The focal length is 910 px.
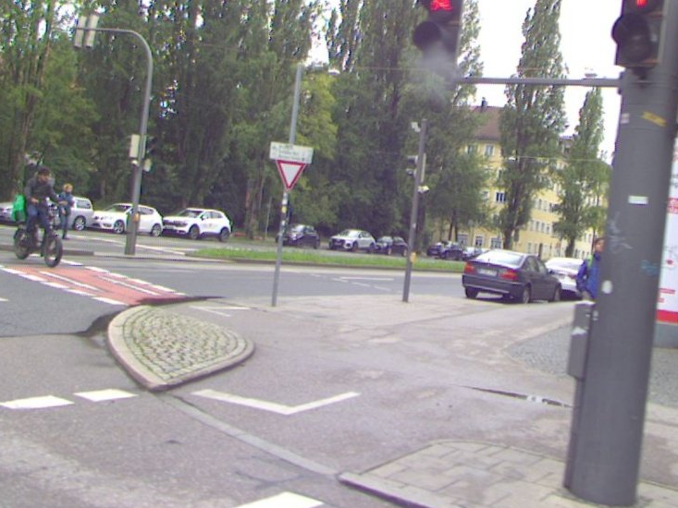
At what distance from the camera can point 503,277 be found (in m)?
23.8

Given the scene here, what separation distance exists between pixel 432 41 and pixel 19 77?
4547 cm

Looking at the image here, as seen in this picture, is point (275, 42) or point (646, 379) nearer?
point (646, 379)

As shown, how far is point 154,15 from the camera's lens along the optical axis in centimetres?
5219

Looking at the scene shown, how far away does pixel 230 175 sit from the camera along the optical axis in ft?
203

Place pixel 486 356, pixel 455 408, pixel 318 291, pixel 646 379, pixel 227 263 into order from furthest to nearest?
1. pixel 227 263
2. pixel 318 291
3. pixel 486 356
4. pixel 455 408
5. pixel 646 379

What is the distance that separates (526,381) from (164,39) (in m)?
53.2

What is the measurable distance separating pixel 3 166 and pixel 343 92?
36.5 m

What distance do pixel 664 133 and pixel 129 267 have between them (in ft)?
49.5

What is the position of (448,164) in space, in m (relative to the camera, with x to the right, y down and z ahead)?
(8.58, -6.69, 70.77)

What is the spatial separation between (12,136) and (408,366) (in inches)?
1651

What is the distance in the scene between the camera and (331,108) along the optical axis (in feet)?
255

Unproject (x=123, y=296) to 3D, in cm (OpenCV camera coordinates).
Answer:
(-334, 63, 1441)

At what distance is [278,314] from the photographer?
14209mm

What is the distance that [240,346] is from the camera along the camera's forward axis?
9.96 meters

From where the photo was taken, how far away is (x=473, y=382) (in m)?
9.53

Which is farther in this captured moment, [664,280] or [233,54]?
[233,54]

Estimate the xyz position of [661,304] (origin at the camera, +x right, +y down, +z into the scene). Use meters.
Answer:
(2.03, 0.31, 5.65)

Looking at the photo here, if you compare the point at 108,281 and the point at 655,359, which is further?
the point at 108,281

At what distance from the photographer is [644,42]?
5455 millimetres

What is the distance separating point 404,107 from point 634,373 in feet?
224

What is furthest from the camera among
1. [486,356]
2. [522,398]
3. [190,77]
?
[190,77]

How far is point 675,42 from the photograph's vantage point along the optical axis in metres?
5.55
